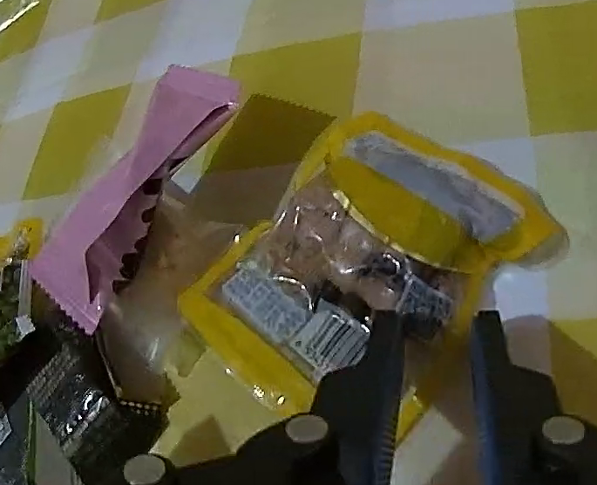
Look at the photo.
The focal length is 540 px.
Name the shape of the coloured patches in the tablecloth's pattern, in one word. Rectangular
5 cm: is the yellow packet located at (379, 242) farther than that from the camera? Yes
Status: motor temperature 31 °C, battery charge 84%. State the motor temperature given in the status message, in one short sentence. The motor temperature is 31 °C.
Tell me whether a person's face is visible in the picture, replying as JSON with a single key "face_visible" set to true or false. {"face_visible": false}
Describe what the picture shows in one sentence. A black gripper reaches toward a clear and yellow packet on a checked cloth, with a pink wrapper and other packets lying to the left.
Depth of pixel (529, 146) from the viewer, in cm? 14.7 cm
